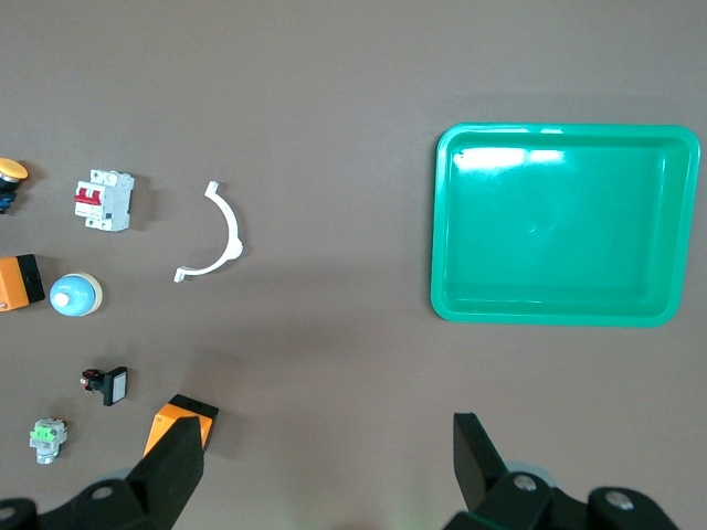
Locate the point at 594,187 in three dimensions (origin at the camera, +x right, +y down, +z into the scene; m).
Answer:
(0.322, -0.108, 0.572)

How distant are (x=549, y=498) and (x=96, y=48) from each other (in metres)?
0.717

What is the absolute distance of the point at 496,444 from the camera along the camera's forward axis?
2.089 feet

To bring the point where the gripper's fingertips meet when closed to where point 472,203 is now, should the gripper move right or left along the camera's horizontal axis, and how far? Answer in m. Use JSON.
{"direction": "right", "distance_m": 0.170}

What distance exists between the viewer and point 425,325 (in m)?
0.614

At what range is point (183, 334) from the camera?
2.085 ft

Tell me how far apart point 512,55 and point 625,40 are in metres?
0.144

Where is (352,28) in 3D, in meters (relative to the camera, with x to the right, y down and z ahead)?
(-0.004, -0.313, 0.557)

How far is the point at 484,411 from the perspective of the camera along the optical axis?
629 mm

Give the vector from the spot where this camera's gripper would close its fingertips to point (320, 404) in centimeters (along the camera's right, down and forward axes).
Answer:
(-4.2, 14.8, 47.8)

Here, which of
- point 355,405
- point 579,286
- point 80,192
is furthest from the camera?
point 355,405

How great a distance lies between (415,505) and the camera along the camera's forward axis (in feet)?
2.166

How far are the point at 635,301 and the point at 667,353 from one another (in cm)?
9.4

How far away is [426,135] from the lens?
57.3 centimetres

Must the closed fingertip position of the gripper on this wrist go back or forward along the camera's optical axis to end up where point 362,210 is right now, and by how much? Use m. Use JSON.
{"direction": "forward", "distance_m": 0.430}

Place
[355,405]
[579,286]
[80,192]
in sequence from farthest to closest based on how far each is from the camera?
[355,405] > [579,286] > [80,192]

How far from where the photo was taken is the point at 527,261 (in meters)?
0.592

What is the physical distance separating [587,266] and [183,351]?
595 mm

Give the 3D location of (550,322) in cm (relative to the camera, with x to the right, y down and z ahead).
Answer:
(26.4, 7.6, 57.7)

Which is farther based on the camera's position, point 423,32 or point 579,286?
point 579,286

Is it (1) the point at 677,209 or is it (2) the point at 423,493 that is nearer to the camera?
(1) the point at 677,209

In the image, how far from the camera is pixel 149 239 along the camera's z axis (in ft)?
2.021

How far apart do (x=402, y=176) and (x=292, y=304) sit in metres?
0.239

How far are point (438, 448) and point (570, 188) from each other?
42.2 centimetres

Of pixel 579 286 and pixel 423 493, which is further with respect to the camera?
pixel 423 493

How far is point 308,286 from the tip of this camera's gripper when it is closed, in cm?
45.5

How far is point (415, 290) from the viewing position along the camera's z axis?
60.7 cm
